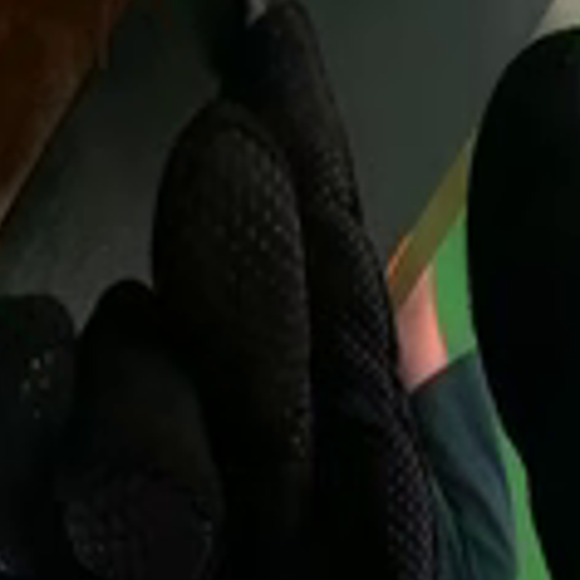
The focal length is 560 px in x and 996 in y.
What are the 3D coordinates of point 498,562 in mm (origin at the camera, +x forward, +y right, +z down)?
(895, 329, 245)

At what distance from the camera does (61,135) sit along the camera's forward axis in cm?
9.8

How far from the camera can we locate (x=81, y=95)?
9.7 centimetres

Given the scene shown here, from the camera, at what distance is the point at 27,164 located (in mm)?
95

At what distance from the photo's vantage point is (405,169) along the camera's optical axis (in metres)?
0.310

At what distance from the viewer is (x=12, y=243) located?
100 mm

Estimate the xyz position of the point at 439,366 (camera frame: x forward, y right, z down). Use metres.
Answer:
(0.904, 0.235, 0.070)

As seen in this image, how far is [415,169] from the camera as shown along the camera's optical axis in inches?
12.78

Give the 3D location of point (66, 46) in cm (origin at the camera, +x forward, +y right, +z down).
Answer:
(9.1, -3.7, -2.3)

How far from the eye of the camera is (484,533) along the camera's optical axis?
2.920ft

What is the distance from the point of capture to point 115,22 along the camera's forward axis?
0.317ft

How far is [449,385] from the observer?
90.1 centimetres
